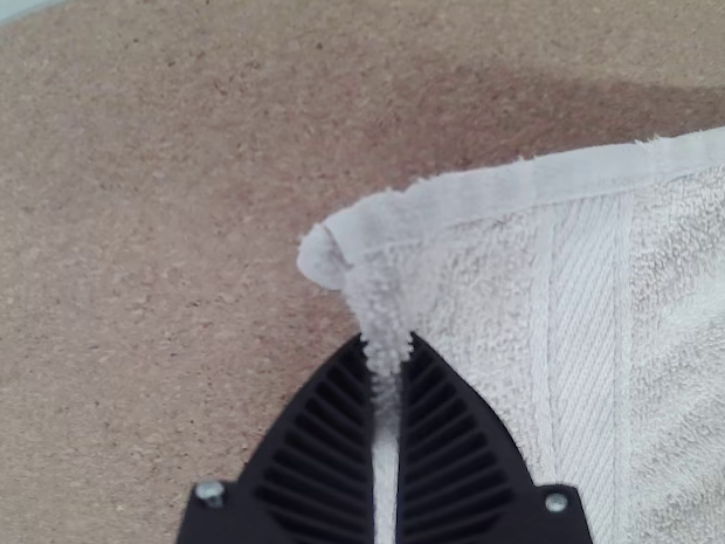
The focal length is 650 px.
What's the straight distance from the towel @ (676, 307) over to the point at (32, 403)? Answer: 15.7 cm
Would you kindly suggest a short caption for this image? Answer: Gripper holding a white towel
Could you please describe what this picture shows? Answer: A black ribbed gripper is pinching the edge of a white towel near its corner, above a brown, speckled surface.
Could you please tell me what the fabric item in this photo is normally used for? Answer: It is normally used for drying things, such as hands or the body.
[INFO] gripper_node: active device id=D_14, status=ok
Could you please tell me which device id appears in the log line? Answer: The device id in the log line is D_14.
